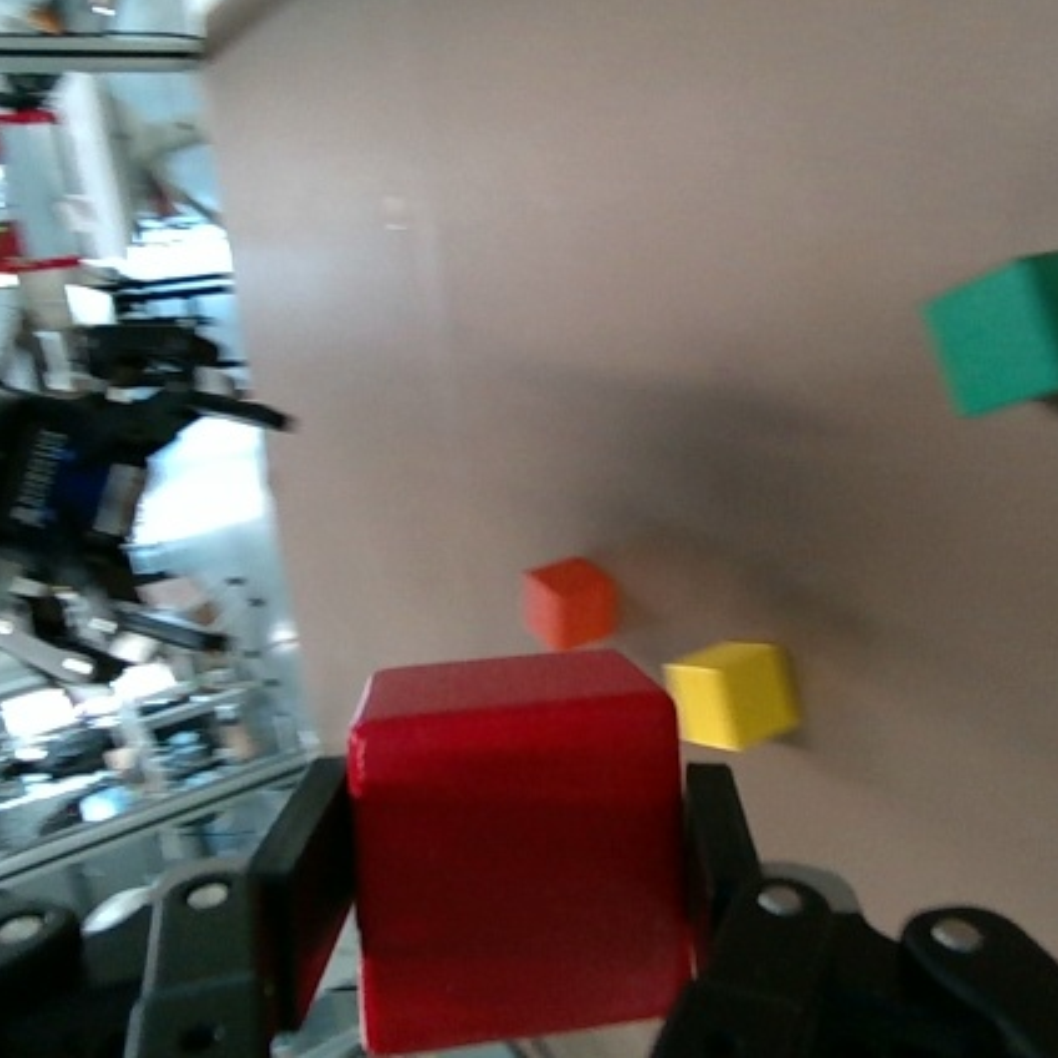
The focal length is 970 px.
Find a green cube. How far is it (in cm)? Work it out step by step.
Location: (1039, 328)
Edges: (1011, 264), (1051, 392)
Span in the image = √((1051 − 1011)² + (392 − 264)²) = 134 px
True span ≈ 4.9 cm
Distance from the camera = focal length × true span / span in the image = 970 × 4.9 / 134 = 35.5 cm
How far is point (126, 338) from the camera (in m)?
0.458
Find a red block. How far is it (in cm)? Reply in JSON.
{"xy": [572, 597], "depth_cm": 72.0}
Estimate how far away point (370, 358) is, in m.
1.076
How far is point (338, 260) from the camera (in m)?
1.108
